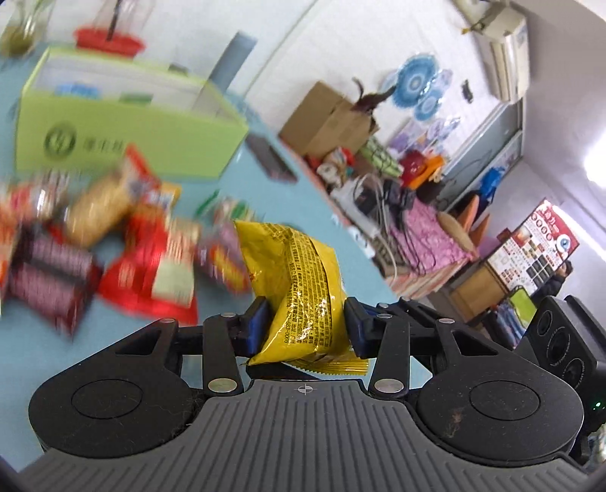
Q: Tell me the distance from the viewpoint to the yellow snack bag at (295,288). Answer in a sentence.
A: The yellow snack bag at (295,288) is at a depth of 5.0 inches.
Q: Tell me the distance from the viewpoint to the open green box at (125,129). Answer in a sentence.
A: The open green box at (125,129) is at a depth of 8.9 inches.
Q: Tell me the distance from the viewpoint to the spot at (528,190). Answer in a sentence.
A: The spot at (528,190) is at a depth of 105.1 inches.
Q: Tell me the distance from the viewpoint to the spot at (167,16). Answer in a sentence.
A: The spot at (167,16) is at a depth of 18.4 inches.
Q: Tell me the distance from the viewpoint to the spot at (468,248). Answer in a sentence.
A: The spot at (468,248) is at a depth of 73.9 inches.
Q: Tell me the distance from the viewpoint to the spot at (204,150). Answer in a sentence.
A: The spot at (204,150) is at a depth of 12.5 inches.
